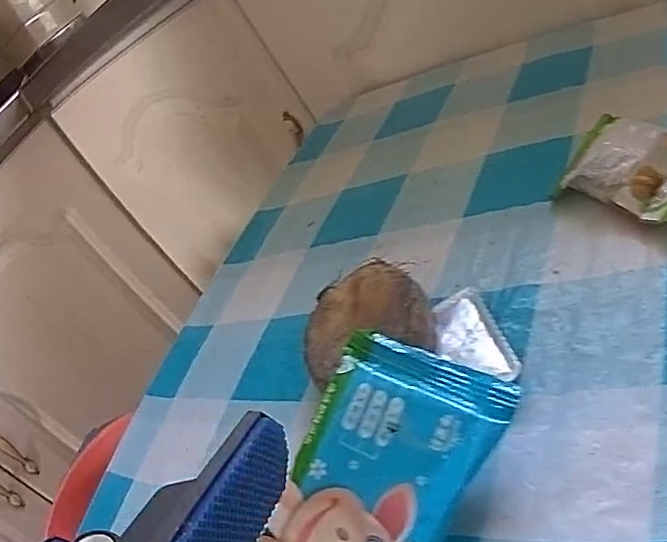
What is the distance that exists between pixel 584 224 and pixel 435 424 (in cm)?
12.4

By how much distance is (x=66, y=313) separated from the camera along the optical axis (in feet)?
2.68

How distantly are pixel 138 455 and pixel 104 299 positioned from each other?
0.57 m

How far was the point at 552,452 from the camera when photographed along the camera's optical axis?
0.633 feet

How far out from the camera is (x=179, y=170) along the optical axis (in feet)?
2.54

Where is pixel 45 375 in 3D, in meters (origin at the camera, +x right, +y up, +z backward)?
(-0.406, -0.140, -0.781)

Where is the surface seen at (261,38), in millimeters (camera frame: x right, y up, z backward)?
(-78, 217, -564)

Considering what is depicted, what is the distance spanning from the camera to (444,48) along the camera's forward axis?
0.49 meters

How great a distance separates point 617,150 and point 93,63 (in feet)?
2.10

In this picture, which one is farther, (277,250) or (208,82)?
(208,82)

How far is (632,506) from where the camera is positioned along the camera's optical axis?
0.529 feet

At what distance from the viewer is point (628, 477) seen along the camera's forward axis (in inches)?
6.64

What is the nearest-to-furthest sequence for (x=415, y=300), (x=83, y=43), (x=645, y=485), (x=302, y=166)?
(x=645, y=485) → (x=415, y=300) → (x=302, y=166) → (x=83, y=43)

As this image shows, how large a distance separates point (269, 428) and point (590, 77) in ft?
1.07

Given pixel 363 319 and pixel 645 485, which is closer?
pixel 645 485

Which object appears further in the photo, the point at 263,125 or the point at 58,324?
the point at 58,324

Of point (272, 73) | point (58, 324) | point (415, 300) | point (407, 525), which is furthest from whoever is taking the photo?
point (58, 324)

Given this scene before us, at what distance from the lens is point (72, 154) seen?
0.84 metres

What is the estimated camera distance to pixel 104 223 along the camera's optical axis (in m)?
0.88

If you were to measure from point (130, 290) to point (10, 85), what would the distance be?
1.733ft

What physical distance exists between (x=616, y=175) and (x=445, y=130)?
0.17 metres

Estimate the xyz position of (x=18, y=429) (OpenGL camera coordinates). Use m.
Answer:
(-0.436, -0.204, -0.735)

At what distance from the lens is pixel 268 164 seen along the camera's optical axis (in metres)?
0.69
